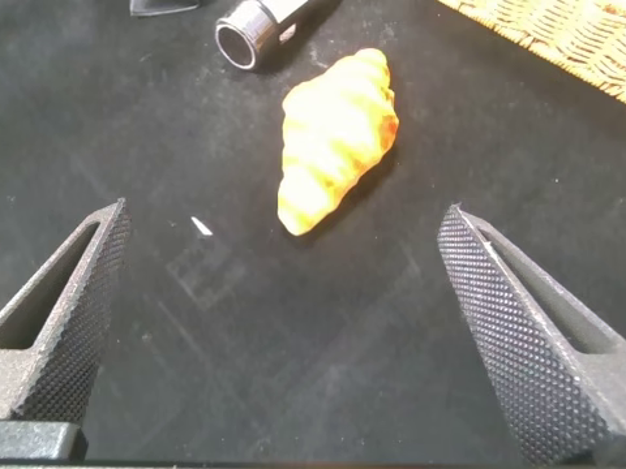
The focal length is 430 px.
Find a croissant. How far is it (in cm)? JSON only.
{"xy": [337, 137], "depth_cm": 28.8}
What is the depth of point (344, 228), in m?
0.312
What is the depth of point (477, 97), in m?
0.317
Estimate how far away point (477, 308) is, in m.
0.112
